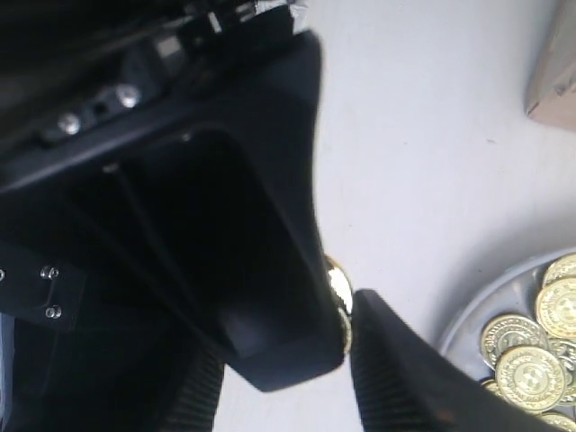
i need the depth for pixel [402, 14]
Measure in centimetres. 28 cm
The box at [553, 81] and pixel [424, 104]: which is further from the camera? pixel [424, 104]
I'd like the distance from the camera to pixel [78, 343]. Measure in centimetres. 33 cm
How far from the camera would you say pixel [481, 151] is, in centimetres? 26 cm
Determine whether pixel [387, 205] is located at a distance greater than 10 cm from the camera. yes
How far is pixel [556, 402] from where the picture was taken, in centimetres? 23 cm
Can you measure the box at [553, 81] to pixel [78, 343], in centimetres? 34 cm
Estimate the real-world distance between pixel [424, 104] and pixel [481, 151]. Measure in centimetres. 4 cm
